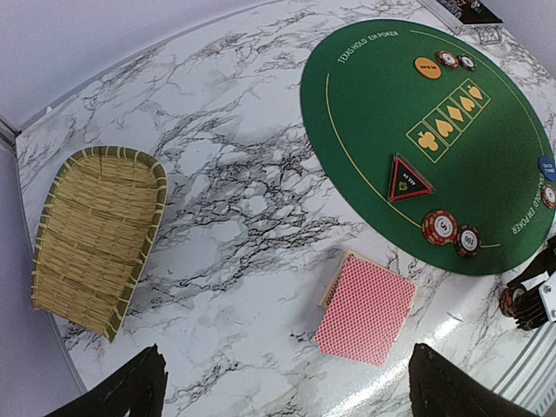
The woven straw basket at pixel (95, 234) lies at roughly 30 centimeters from the camera.
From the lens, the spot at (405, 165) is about 34 centimeters away.
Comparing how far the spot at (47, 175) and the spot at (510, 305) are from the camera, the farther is the spot at (47, 175).
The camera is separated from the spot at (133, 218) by 30 centimeters.
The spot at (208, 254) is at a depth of 31 centimeters.
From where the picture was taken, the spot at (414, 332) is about 29 centimeters away.
